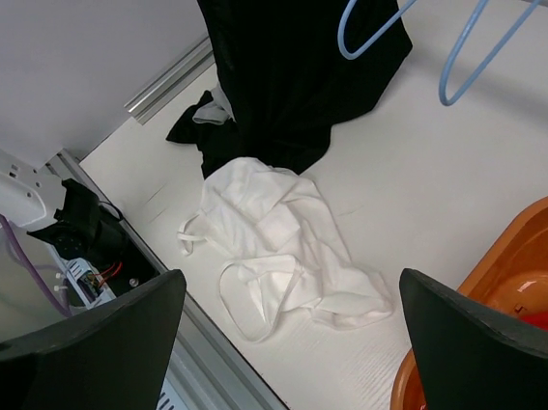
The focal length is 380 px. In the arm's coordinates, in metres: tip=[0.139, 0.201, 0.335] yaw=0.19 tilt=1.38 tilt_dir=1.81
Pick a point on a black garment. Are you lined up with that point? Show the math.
Black garment: at (289, 84)
Where the gripper would land if it went straight down: (368, 380)
Error right in the picture ≈ -0.062 m
Error up in the picture ≈ 0.376 m
Picture right, in the arm's axes = (cos(yaw), sin(yaw)) = (cos(0.19), sin(0.19)) = (0.982, 0.189)
Picture up, in the arm's axes = (-sin(yaw), cos(yaw)) = (-0.189, 0.982)
Move = error right × picture right + error up × picture up = -0.062 × (0.982, 0.189) + 0.376 × (-0.189, 0.982) = (-0.132, 0.358) m
Target = tip + move = (0.139, 0.201) + (-0.132, 0.358) = (0.007, 0.559) m
Distance to move = √((-0.132)² + 0.358²) = 0.382 m
Lined up (within 0.02 m)? 0.382 ≥ 0.02, so no
